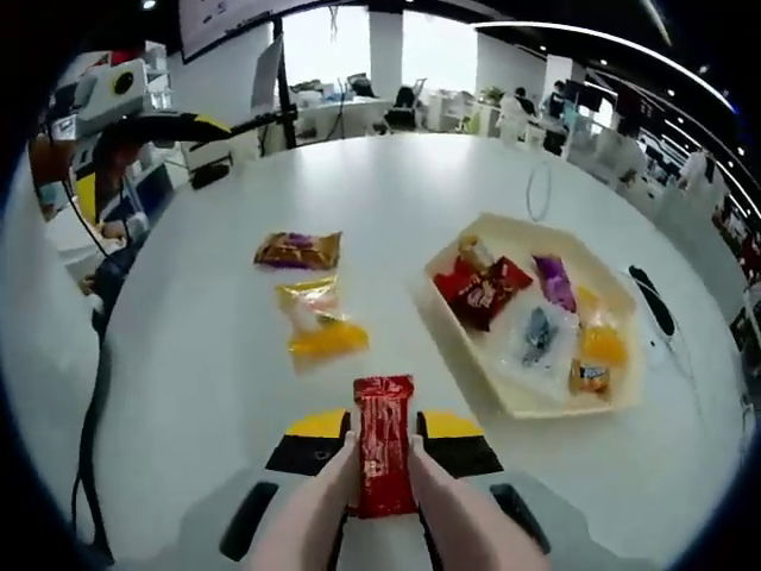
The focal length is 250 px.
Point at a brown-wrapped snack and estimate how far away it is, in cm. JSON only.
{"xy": [283, 249], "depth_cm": 21.5}
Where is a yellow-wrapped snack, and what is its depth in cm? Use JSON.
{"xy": [326, 333], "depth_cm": 16.1}
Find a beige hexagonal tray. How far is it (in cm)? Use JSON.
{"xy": [514, 238], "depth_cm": 23.1}
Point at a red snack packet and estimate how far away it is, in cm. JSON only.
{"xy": [382, 397], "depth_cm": 13.5}
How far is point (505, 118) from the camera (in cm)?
241.4
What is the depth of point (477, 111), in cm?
288.1
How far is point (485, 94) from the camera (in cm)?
277.4
